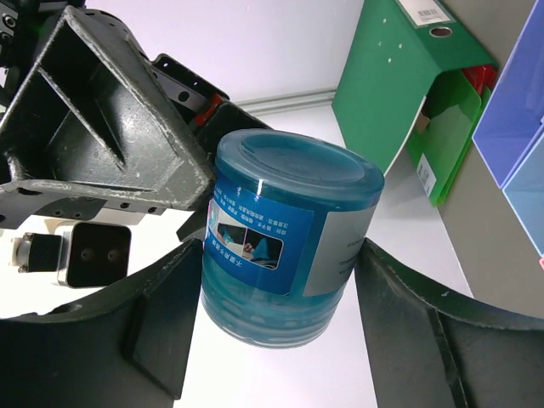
Operator: depth from camera for the point at [92, 101]
Measure in millimetres.
Robot: 120
Operator: How far from the camera would you say the point at [441, 23] is? Measure in millimetres.
Robot: 469
Operator: Give me the depth of the point at [98, 217]. Measure in millimetres.
Robot: 213
Operator: Now find how far the point at [98, 217] is from the point at [49, 159]. Measure in millimetres.
Robot: 85
Operator: Could you estimate how far the point at [49, 159] is from the camera? Measure in millimetres.
Robot: 135
Operator: Determine whether the point at [372, 99] is positioned at a distance of less than 400 millimetres from the camera. (yes/no)
Robot: No
Operator: How far from the camera would you say the point at [62, 184] is? Measure in millimetres.
Robot: 117
Operator: How far is the point at [239, 282] from where the picture was taken? Measure in millimetres.
Robot: 122
